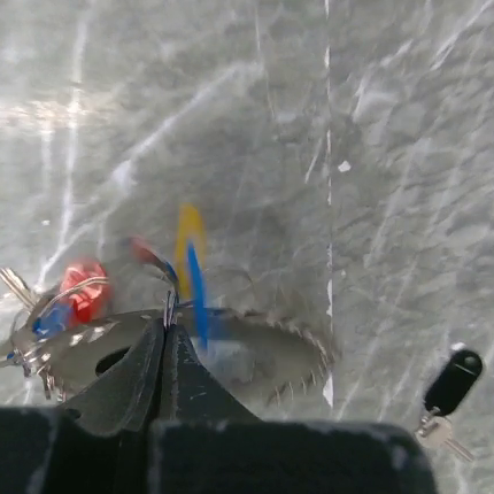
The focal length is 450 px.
- Does the black key fit in 1 cm of space side to side? Write 1 for yes and 0 for no.
- 0
- real length of the black key? Tell me briefly.
- 4.5 cm or so.
- Is the yellow tag nearer to the camera than the black key, or the other way round? Tell me briefly.
- The yellow tag is closest.
